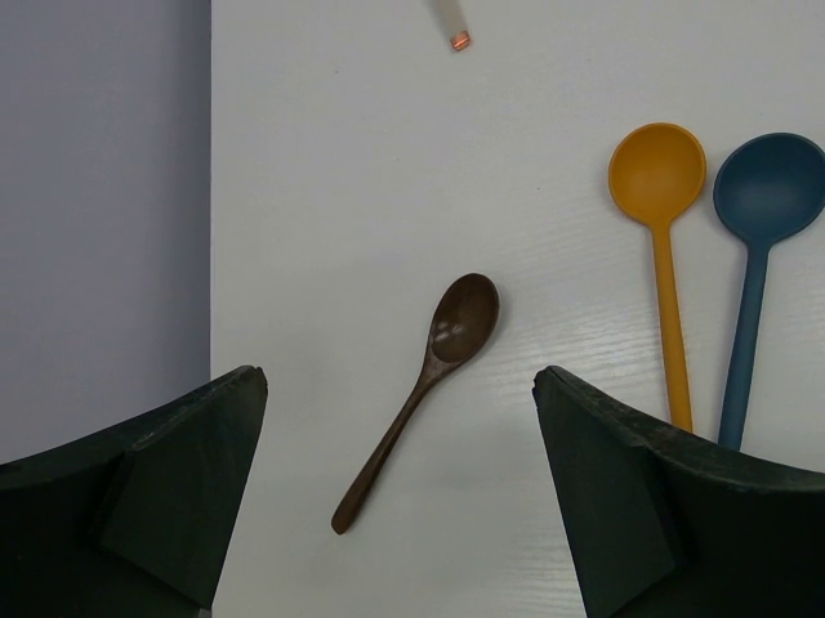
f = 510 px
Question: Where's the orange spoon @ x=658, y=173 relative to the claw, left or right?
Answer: right

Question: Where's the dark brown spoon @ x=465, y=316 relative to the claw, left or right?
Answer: right

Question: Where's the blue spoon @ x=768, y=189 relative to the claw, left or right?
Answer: right

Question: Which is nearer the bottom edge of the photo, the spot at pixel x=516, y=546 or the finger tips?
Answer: the spot at pixel x=516, y=546

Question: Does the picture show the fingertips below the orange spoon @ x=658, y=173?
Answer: yes

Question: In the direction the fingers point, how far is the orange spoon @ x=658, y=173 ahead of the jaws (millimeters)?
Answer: about 117 mm

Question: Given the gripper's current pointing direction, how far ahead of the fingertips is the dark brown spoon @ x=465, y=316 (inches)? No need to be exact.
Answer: about 3 in

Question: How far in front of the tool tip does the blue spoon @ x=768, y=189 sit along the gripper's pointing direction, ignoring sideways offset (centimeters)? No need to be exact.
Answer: about 9 cm

